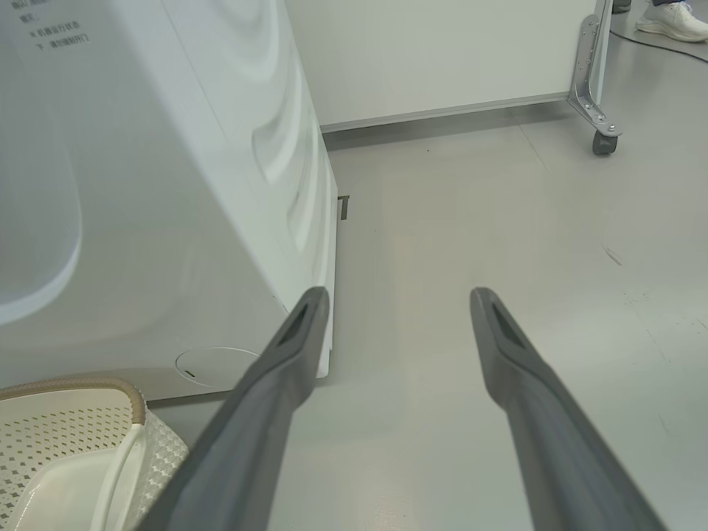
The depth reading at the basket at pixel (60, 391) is 15.8 inches.
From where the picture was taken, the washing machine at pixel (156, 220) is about 11.0 inches away.
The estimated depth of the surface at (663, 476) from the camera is 13.0 inches.
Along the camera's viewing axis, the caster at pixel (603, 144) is 28.2 inches out.
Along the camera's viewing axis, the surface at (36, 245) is 12.3 inches out.
